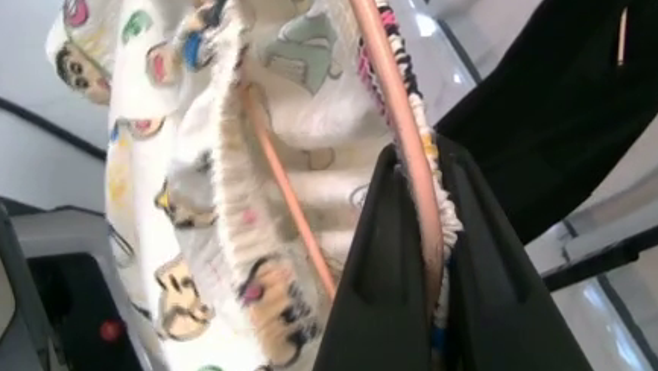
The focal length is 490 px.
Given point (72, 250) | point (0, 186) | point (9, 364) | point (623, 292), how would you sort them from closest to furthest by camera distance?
point (9, 364), point (72, 250), point (0, 186), point (623, 292)

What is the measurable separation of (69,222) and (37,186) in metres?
0.32

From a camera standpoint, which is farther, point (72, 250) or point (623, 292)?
point (623, 292)

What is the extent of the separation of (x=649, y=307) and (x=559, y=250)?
297 mm

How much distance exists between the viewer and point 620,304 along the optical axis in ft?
4.64

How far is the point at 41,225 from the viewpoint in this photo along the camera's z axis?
83.9 cm

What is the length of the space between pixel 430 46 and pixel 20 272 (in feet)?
5.04

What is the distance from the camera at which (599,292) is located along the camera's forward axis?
143.5cm

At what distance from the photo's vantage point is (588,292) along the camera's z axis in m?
1.44

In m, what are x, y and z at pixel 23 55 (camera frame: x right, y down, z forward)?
(-0.709, -0.305, 1.203)

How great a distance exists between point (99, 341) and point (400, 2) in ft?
4.64

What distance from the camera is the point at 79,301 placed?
2.704 feet

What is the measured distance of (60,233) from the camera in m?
0.84

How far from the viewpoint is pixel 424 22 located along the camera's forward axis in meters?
1.73

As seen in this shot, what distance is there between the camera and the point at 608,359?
1369 mm

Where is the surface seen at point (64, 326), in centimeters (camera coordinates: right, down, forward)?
(-40.9, 21.8, 81.5)

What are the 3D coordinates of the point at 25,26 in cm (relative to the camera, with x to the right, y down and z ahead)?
(-72.4, -38.2, 123.2)

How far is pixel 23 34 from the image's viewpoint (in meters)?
1.22

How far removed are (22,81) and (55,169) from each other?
0.766 ft

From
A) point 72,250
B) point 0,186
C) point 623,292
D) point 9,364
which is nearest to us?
point 9,364

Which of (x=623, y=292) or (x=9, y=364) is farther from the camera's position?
(x=623, y=292)

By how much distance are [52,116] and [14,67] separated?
14.8cm
